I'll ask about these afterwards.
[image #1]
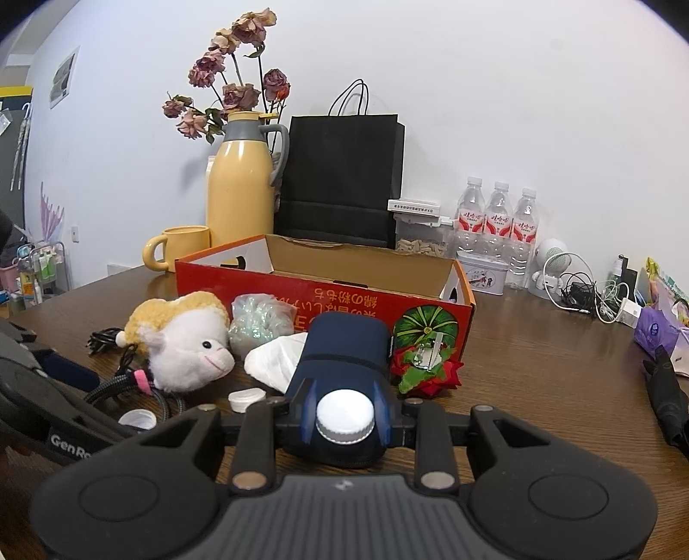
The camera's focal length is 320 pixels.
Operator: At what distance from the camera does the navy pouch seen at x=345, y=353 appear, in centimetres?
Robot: 22.9 centimetres.
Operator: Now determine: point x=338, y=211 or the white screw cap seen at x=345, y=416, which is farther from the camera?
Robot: Point x=338, y=211.
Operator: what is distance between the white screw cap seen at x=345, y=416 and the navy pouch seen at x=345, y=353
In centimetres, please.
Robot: 11.5 centimetres.
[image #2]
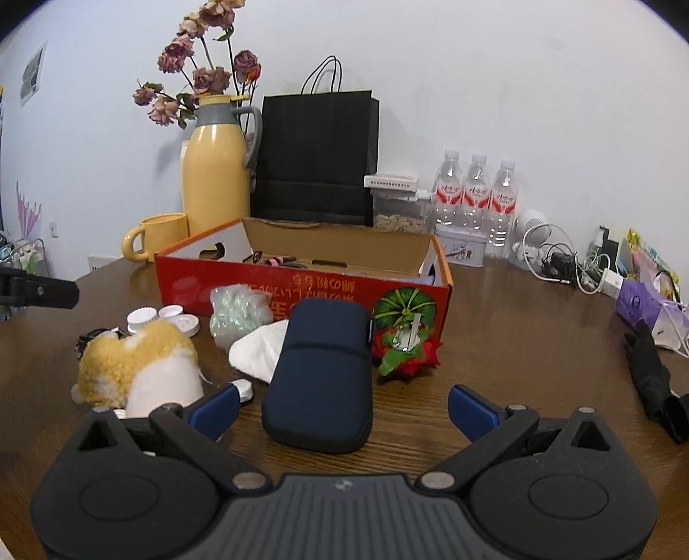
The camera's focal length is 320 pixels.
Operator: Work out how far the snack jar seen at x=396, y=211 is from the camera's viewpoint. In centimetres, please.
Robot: 59.5 centimetres.
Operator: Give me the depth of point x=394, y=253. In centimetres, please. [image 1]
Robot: 49.0 centimetres.
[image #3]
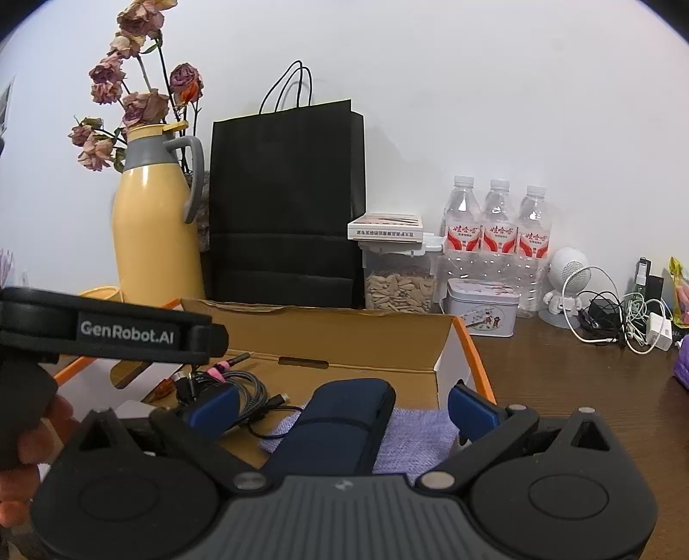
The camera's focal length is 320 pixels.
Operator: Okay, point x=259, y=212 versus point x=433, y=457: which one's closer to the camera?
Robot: Point x=433, y=457.
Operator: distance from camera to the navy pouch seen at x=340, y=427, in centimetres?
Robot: 20.1 centimetres.
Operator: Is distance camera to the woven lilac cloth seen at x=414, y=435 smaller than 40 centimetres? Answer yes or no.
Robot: Yes.
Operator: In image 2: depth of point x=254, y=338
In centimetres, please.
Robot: 25.8 centimetres.
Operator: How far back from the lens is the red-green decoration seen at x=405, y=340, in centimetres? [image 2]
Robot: 26.5 centimetres.
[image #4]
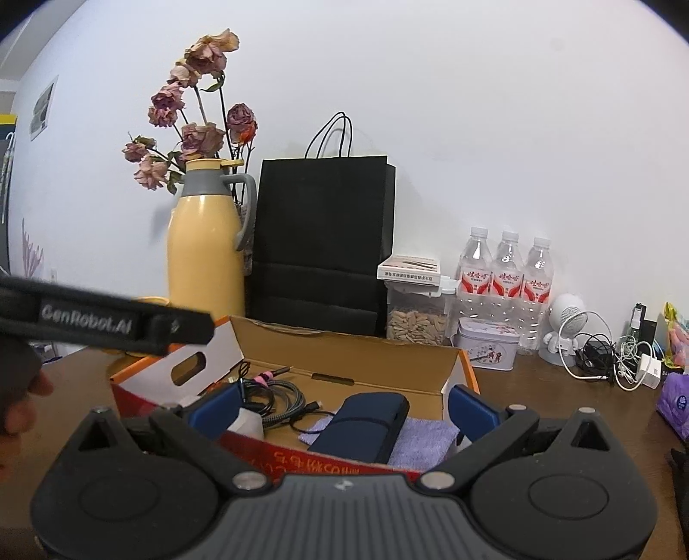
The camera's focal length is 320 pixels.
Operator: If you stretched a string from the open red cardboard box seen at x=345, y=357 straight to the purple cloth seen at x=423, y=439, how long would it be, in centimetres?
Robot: 16.8 centimetres.
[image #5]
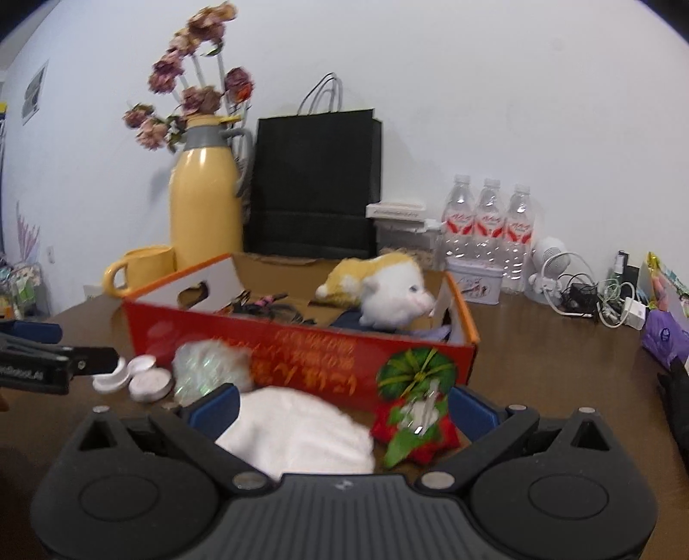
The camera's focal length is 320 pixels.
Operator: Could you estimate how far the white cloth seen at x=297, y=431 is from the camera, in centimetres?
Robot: 19.9 centimetres.
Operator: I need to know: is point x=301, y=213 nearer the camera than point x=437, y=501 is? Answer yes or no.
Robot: No.
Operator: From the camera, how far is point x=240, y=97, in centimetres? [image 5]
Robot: 43.2 centimetres.
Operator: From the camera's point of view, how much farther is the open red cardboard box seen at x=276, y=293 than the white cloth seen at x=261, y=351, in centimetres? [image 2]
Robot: 5.9 centimetres.
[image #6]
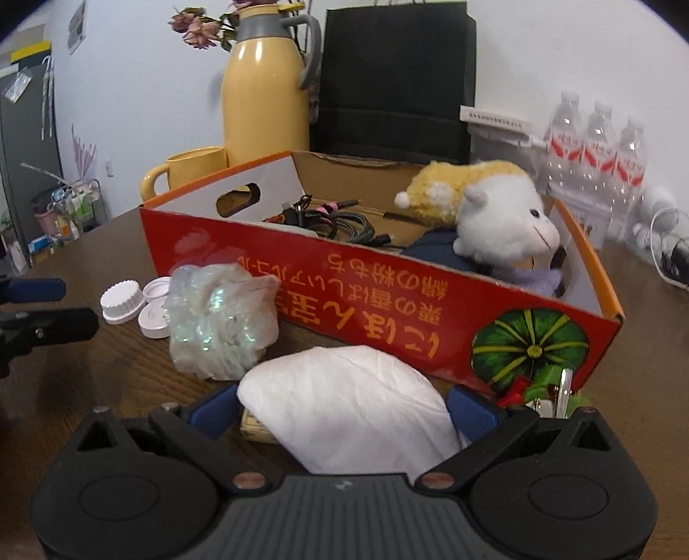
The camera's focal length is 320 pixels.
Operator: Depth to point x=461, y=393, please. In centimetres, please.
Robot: 11.9 centimetres.
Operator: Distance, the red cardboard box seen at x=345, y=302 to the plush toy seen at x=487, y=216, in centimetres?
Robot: 9.1 centimetres.
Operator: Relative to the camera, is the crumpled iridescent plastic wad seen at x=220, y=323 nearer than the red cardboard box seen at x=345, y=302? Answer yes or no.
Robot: Yes.
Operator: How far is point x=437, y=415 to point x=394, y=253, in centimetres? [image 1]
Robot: 42.3 centimetres.
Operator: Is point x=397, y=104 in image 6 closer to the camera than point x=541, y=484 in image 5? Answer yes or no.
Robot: No.
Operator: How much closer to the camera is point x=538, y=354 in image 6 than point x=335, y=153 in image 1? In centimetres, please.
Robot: 48.4 centimetres.
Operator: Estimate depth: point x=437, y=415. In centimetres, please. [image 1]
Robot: 8.7 centimetres.
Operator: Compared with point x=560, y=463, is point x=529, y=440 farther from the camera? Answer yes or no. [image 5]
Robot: Yes.
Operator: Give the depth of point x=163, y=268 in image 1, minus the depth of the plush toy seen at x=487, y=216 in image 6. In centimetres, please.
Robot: 36.6 centimetres.
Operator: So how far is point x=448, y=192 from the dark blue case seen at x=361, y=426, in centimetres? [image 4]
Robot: 48.1 centimetres.
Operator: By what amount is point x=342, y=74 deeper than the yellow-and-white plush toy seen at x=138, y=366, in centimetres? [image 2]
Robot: 41.9 centimetres.
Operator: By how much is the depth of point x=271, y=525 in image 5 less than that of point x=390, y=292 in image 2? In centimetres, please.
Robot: 24.3 centimetres.
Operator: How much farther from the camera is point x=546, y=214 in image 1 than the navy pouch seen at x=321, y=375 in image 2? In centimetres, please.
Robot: 38.7 centimetres.
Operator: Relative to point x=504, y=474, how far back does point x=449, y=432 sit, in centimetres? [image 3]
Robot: 16.1 centimetres.
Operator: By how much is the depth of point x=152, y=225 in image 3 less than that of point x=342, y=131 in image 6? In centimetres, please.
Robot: 11.6 centimetres.
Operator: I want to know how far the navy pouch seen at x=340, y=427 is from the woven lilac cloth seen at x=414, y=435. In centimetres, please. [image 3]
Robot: 5.8 centimetres.
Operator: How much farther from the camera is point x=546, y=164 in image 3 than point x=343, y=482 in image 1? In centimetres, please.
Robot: 37.7 centimetres.
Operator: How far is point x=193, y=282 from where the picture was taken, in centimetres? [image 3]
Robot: 44.0 centimetres.
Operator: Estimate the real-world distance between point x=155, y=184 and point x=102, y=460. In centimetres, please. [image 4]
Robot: 63.1 centimetres.
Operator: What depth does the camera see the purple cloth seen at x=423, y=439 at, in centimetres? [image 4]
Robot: 27.4 centimetres.
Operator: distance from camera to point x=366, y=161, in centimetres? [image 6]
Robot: 33.9 centimetres.
